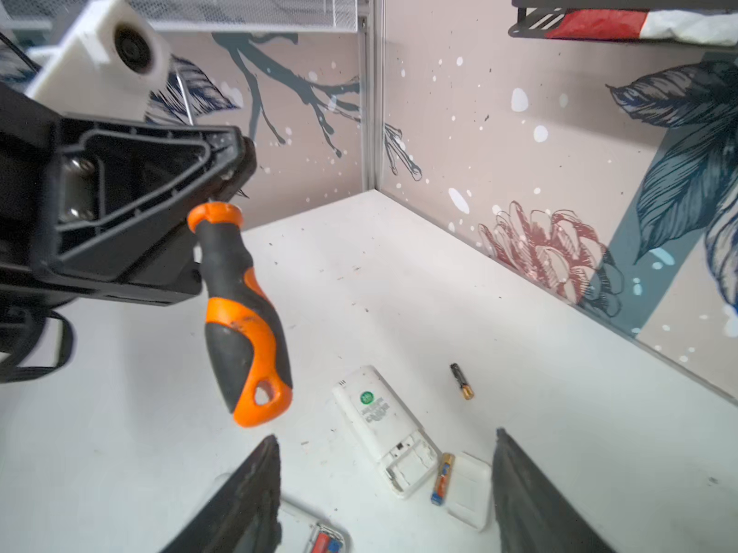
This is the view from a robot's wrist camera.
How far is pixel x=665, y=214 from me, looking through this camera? 37.6 cm
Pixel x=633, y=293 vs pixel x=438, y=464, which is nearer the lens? pixel x=438, y=464
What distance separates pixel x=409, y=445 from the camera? 30.8 cm
